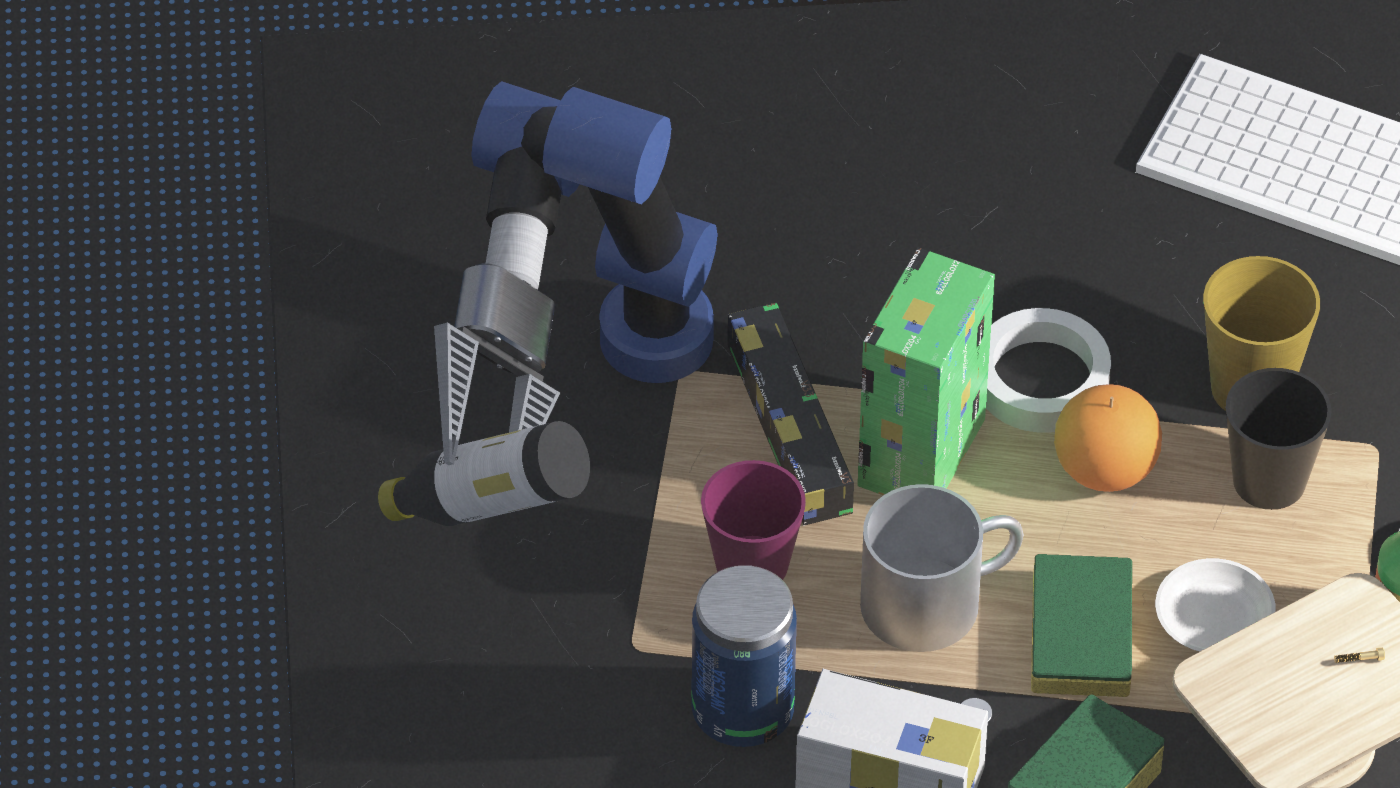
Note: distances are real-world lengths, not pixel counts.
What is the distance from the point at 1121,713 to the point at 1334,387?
385mm

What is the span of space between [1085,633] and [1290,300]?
328 millimetres

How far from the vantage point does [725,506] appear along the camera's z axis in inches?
174.95

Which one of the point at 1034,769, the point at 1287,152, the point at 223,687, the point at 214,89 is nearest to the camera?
the point at 1034,769

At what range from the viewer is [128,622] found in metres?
5.434

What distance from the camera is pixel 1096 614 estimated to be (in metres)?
4.401

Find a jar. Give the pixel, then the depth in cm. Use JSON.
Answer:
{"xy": [743, 656], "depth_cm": 426.9}

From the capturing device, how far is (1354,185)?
15.356 ft

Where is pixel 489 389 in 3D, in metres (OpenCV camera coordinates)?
(-0.160, -0.003, 4.569)

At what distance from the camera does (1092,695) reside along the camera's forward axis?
4.338 meters

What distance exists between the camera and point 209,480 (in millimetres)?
5538

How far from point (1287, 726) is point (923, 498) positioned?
1.078 feet

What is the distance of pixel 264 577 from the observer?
17.936 feet

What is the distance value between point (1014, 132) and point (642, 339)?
38.2cm

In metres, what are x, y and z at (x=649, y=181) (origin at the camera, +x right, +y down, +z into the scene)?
(-0.036, -0.152, 4.300)

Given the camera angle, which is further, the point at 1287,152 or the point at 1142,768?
the point at 1287,152

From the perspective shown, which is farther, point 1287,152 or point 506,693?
point 1287,152

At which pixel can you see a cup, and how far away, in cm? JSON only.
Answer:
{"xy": [753, 515], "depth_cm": 446.0}

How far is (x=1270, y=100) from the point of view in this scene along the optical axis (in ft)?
15.547
